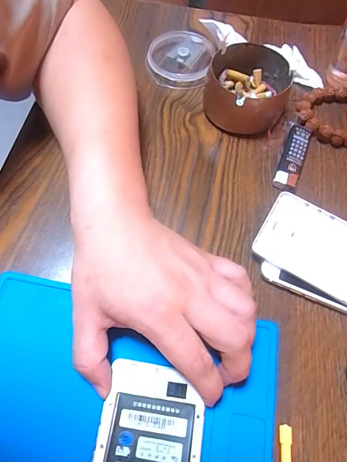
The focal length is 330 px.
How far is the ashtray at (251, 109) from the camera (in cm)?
35.3
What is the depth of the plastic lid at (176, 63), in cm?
39.1
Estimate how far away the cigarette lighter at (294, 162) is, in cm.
33.6
